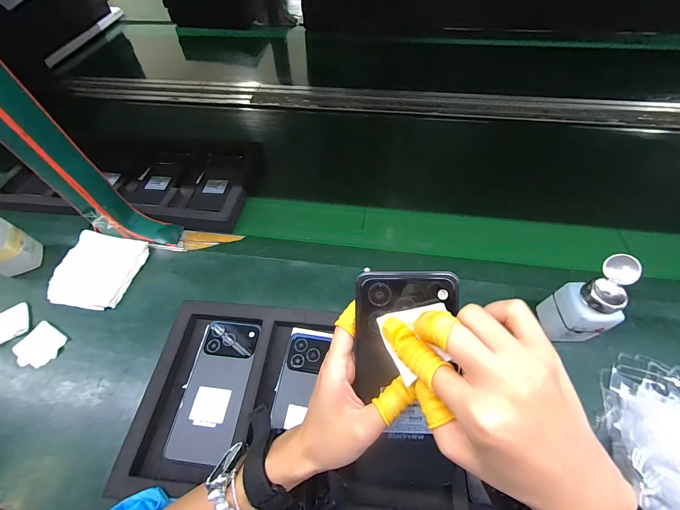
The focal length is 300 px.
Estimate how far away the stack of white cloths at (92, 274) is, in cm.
47.8
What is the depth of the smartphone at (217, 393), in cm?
37.3
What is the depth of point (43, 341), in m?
0.41
